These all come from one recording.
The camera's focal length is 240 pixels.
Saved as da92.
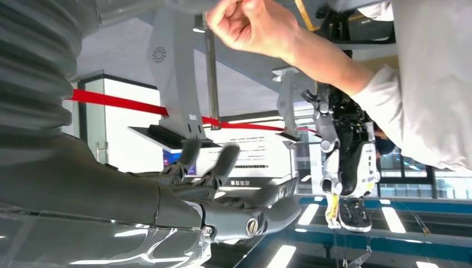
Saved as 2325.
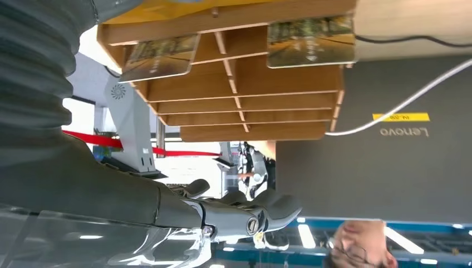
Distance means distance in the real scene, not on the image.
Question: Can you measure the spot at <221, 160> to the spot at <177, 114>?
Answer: 3.43 m

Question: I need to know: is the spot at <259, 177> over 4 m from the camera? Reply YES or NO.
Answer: NO

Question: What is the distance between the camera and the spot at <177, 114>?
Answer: 0.31 m

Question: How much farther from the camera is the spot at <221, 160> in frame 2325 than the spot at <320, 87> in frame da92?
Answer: 1.92 m

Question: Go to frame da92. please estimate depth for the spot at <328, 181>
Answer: 1.67 m

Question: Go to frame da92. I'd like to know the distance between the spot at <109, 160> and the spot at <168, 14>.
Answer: 2.39 m

